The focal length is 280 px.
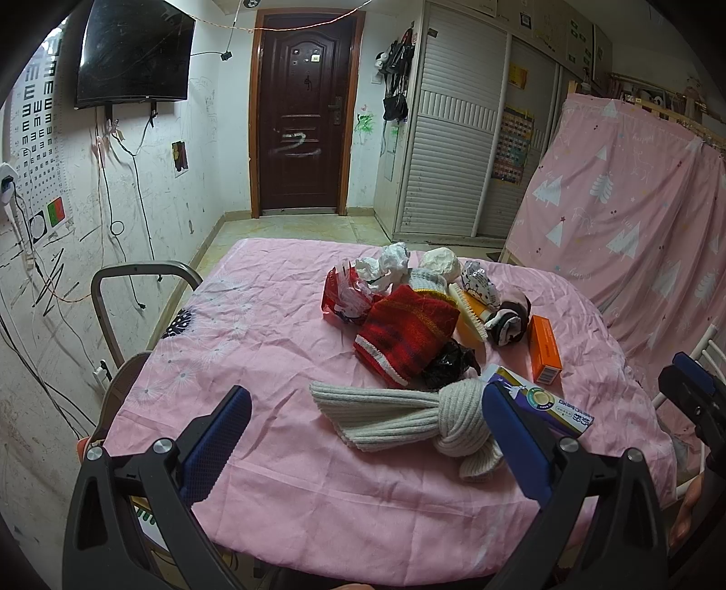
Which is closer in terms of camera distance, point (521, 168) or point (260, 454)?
point (260, 454)

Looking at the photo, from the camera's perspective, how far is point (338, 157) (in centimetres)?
222.1

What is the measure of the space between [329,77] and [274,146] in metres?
0.79

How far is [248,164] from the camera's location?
2064mm

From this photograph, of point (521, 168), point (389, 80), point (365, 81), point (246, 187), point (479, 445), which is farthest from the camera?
point (246, 187)

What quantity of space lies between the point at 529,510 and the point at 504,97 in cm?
242.5

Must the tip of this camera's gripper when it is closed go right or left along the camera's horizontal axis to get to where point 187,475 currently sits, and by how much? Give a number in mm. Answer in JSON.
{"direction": "left", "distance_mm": 50}

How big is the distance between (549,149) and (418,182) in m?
1.00

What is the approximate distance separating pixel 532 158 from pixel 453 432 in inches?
104.40

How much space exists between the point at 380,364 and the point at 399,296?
0.06 metres

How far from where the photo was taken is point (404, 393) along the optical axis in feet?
0.56

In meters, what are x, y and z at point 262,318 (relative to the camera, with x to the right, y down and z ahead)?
(-0.102, 0.009, 0.265)

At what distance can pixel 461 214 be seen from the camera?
6.934 feet

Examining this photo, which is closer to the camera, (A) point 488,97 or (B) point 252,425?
(B) point 252,425

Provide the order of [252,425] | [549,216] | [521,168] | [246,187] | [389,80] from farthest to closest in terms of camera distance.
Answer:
[246,187], [521,168], [389,80], [549,216], [252,425]

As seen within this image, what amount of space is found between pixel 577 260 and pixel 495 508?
5.146 feet

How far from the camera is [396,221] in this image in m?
2.07

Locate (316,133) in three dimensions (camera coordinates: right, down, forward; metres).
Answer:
(-0.421, -1.526, 2.052)

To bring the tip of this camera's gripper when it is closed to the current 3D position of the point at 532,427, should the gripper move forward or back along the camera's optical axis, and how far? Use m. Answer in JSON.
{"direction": "back", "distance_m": 0.058}

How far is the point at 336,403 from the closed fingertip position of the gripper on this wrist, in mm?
55

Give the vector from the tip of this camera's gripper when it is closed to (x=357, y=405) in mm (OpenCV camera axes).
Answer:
(-4, 27, 43)

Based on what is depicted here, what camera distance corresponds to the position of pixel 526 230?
5.025 feet

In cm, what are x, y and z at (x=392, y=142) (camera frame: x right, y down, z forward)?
(21.7, -128.1, 185.8)

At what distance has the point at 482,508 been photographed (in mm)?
134

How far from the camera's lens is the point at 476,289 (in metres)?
0.30

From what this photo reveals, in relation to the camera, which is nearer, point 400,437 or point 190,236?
point 400,437

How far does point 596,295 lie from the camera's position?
1.08 metres
